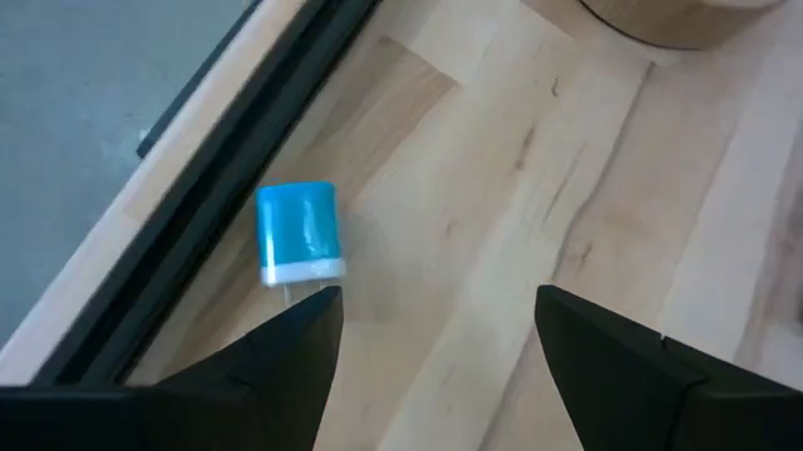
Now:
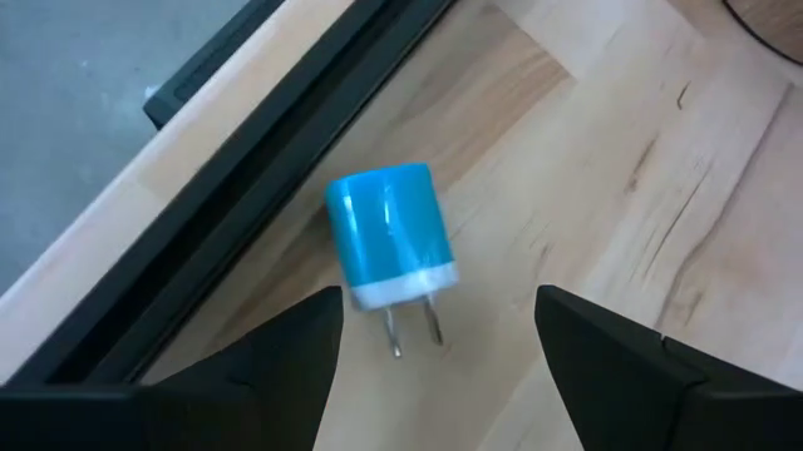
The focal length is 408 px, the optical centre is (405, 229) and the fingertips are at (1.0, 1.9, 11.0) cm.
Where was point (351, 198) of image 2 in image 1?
[269, 205]
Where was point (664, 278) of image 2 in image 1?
[556, 237]
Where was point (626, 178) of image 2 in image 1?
[513, 160]
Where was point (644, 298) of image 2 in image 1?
[540, 255]
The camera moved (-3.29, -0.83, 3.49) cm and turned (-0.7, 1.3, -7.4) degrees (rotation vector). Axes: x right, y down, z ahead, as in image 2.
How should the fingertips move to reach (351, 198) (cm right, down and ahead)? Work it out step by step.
Match in image 1: (269, 205)
Lens distortion: small
With the camera's turn undone = (269, 205) rotated by (0.7, -1.3, 7.4) degrees = (263, 182)
Shift in x = 263 - 351 = -88 px
Pixels from centre = 263 - 405 = -142 px
Depth = (focal length × move right - pixels from centre × move ahead) / shift = (408 × (-3.29) - (-142) × 3.49) / (-88) = (-1342.32 - (-495.58)) / (-88) = -846.74 / (-88) = 9.6 cm
Right of the camera = (x - centre x) × depth / focal length = (351 - 405) × 9.6 / 408 = -1.3 cm
Down from the camera = (y - centre y) × depth / focal length = (198 - 229) × 9.6 / 408 = -0.7 cm
Offset = (right, down, depth) - fingertips = (-1.3, -0.7, 9.6) - (1.0, 1.9, 11.0) = (-2.3, -2.6, -1.4) cm
Between the fingers? no
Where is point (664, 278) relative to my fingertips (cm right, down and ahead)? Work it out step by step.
Match in image 1: (556, 237)
Lens distortion: small
With the camera's turn undone = (556, 237) rotated by (0.7, -1.3, 7.4) degrees = (544, 251)
Shift in x = 544 - 664 = -120 px
Pixels from centre = 544 - 405 = 139 px
Depth = (focal length × move right - pixels from centre × move ahead) / shift = (408 × (-3.29) - 139 × 3.49) / (-120) = (-1342.32 - 485.11) / (-120) = -1827.43 / (-120) = 15.2 cm
Right of the camera ≈ 9.8 cm
Down from the camera ≈ 1.9 cm
Offset = (right, down, depth) - fingertips = (9.8, 1.9, 15.2) - (1.0, 1.9, 11.0) = (8.8, 0.0, 4.2) cm
Between the fingers? no
